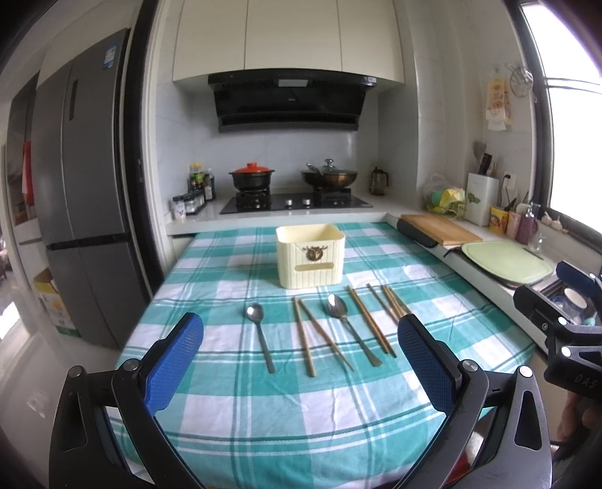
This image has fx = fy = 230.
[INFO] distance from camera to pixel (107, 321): 1.01 m
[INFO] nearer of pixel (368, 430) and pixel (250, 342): pixel (368, 430)
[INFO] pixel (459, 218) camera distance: 0.96 m
